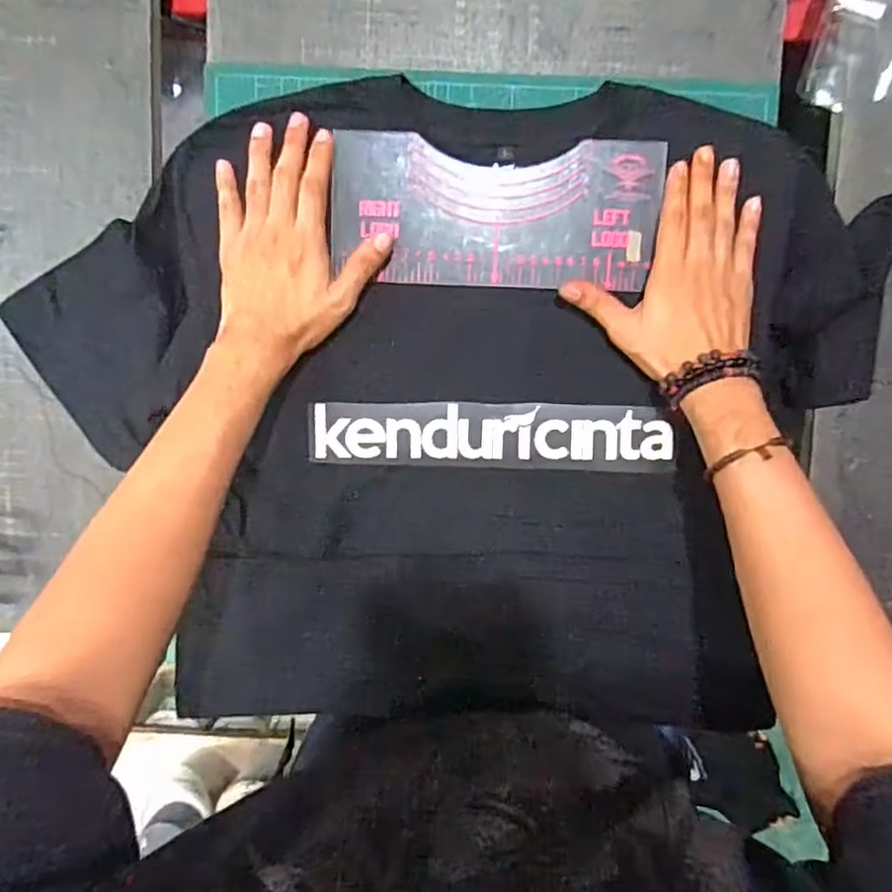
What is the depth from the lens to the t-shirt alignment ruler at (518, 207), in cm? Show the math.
Edges: (331, 205), (657, 218)
Actual size across the view ≈ 25.5 cm
Size in pixels = √((657 - 331)² + (218 - 205)²) = 326 px
Focal length ≈ 640 px
Depth = focal length · actual size / size in pixels = 640 · 25.5 / 326 = 50.1 cm
